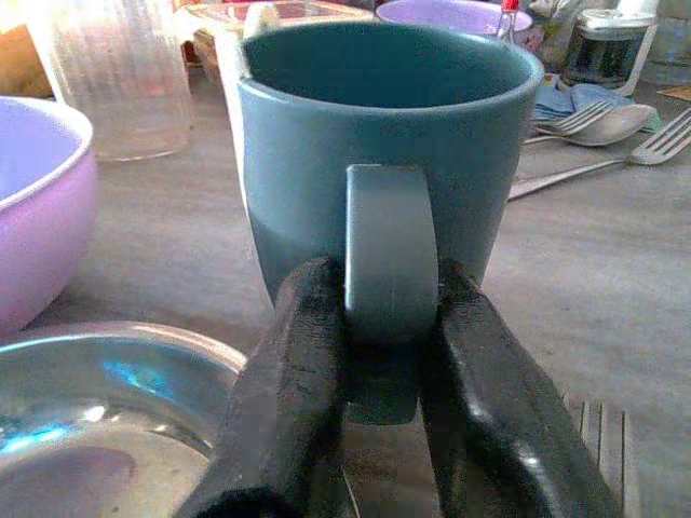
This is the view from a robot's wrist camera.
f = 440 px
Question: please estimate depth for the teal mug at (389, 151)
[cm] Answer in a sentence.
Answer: The teal mug at (389, 151) appears at a camera distance of 8.1 centimetres.

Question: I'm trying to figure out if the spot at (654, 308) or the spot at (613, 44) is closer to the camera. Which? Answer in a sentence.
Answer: Of the spot at (654, 308) and the spot at (613, 44), the shallower in depth is the spot at (654, 308).

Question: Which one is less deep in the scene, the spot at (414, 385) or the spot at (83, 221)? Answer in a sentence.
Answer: Between the spot at (83, 221) and the spot at (414, 385), the nearer to the camera turns out to be the spot at (414, 385).

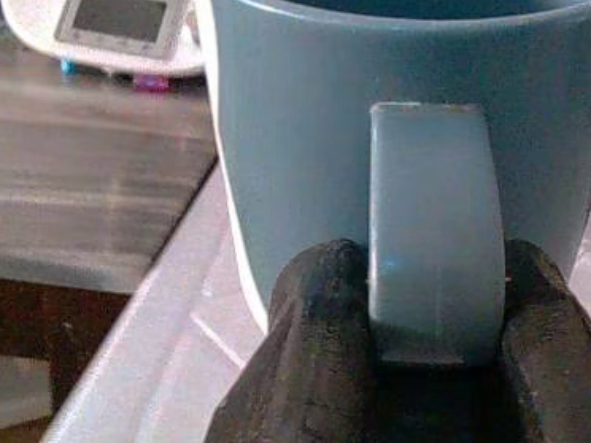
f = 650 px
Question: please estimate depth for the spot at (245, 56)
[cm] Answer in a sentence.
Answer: The spot at (245, 56) appears at a camera distance of 9.8 centimetres.

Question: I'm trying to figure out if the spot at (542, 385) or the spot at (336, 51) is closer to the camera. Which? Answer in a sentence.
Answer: Of the spot at (542, 385) and the spot at (336, 51), the shallower in depth is the spot at (542, 385).

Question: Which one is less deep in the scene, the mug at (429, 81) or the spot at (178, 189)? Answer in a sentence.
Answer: Between the spot at (178, 189) and the mug at (429, 81), the nearer to the camera turns out to be the mug at (429, 81).

